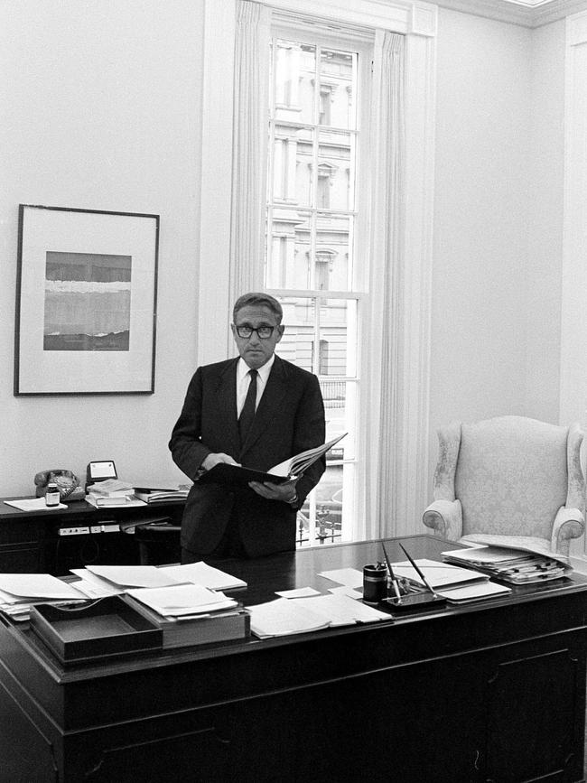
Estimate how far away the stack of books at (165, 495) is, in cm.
494.9
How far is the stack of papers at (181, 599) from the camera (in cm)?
253.1
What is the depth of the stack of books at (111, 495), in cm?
488.7
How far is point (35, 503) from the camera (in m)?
4.684
